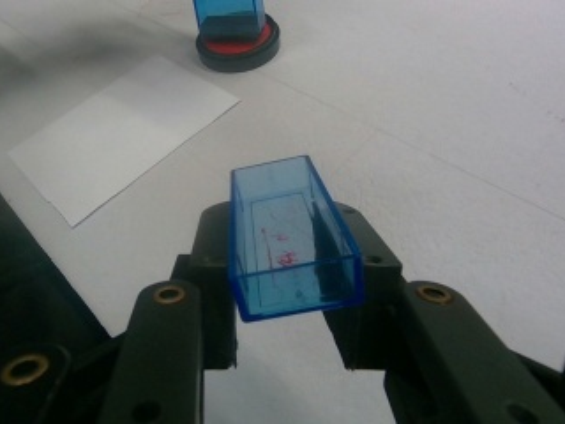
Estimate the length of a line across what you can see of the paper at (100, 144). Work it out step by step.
True size ≈ 14.5 cm
Opposite edges: (39, 191), (192, 74)
Apparent size = √((192 − 39)² + (191 − 74)²) = 193 px
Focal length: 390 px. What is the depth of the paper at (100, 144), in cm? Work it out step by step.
Depth = focal length × true size / apparent size = 390 × 14.5 / 193 = 29.3 cm
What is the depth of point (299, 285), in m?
0.075
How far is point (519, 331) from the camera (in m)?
0.168
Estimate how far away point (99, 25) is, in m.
0.378
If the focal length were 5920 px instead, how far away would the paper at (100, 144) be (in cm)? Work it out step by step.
Depth = focal length × true size / apparent size = 5920 × 14.5 / 193 = 444.8 cm
